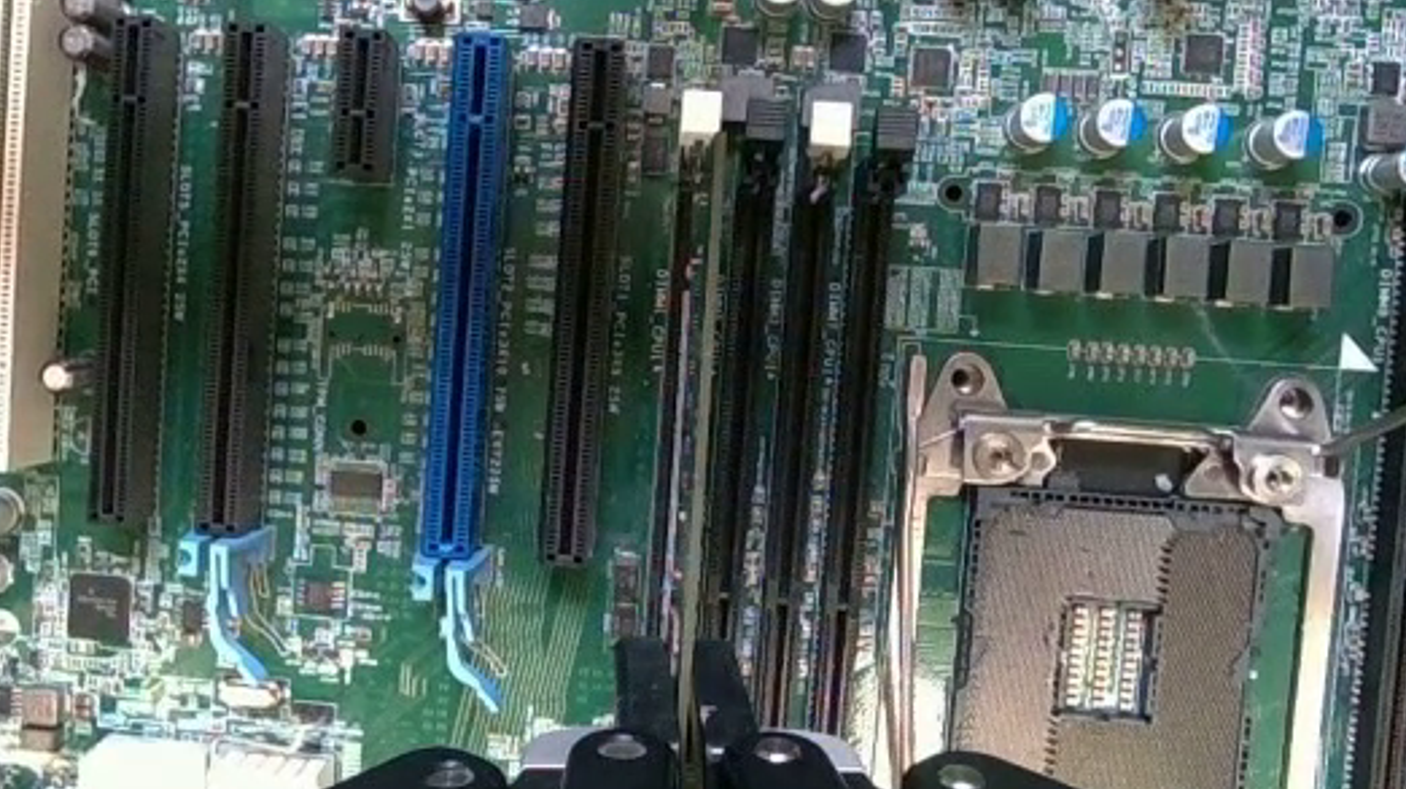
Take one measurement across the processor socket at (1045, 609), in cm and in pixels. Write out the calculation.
Physical size ≈ 7.7 cm
Edge pixels: (889, 598), (1335, 630)
Size in pixels = √((1335 - 889)² + (630 - 598)²) = 447 px
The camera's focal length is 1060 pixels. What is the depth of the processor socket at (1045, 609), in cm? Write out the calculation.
Depth = focal length · physical size / size in pixels = 1060 · 7.7 / 447 = 18.3 cm
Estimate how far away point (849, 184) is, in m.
0.183
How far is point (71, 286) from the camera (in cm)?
19.4
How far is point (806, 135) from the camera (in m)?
0.182
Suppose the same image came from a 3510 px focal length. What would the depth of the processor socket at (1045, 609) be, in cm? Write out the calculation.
Depth = focal length · physical size / size in pixels = 3510 · 7.7 / 447 = 60.5 cm
